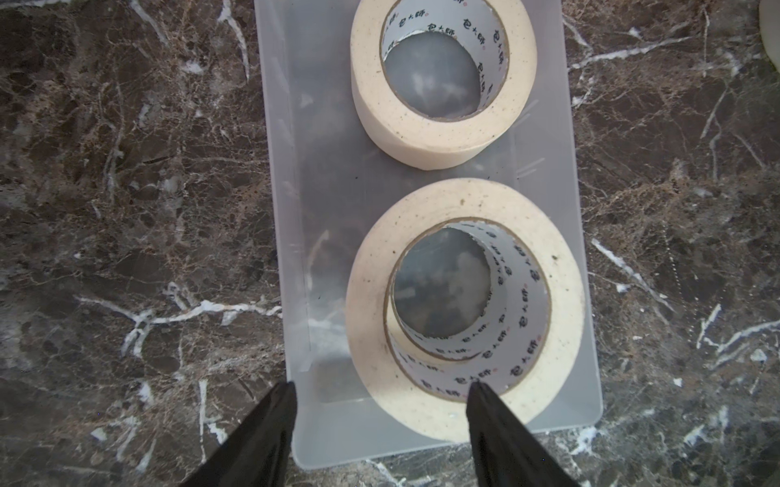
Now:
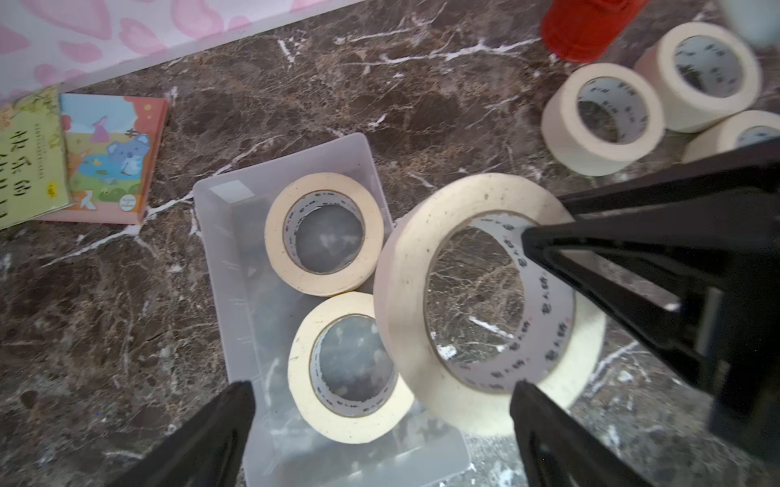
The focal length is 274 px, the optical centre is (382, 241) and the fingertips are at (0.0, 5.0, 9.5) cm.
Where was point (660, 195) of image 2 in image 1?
out of view
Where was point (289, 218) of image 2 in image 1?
[389, 23]
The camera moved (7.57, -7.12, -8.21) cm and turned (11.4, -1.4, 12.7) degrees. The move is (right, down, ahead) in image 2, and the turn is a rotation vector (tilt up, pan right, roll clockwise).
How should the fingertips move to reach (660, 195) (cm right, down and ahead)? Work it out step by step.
Same point in image 1: out of view, so can't triangulate
Depth by eye ≈ 10.7 cm
Right of the camera = (x − centre x) × depth ÷ focal length = (660 − 382) × 10.7 ÷ 274 = 10.9 cm
Down from the camera = (y − centre y) × depth ÷ focal length = (195 − 241) × 10.7 ÷ 274 = -1.8 cm
Offset = (right, down, depth) − fingertips = (10.9, -1.8, 10.7) − (0.0, 5.0, 9.5) = (10.9, -6.8, 1.2) cm
Between the fingers? no
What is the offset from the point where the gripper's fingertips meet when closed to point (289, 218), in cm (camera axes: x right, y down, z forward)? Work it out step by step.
Same point in image 1: (389, 23)
Lens distortion: small
Corrected for the turn = (389, 23) rotated by (-11.4, 1.4, -12.7) degrees = (358, 103)
Parallax in y = 103 − 218 = -115 px
Pixels from centre = 103 − 241 = -138 px
Depth = (focal length × move down − pixels from centre × move ahead) ÷ parallax = (274 × (-7.12) − (-138) × (-8.21)) ÷ (-115) = (-1950.88 − 1132.98) ÷ (-115) = -3083.86 ÷ (-115) = 26.8 cm
Right of the camera = (x − centre x) × depth ÷ focal length = (289 − 382) × 26.8 ÷ 274 = -9.1 cm
Down from the camera = (y − centre y) × depth ÷ focal length = (218 − 241) × 26.8 ÷ 274 = -2.2 cm
Offset = (right, down, depth) − fingertips = (-9.1, -2.2, 26.8) − (0.0, 5.0, 9.5) = (-9.1, -7.2, 17.3) cm
Between the fingers? no
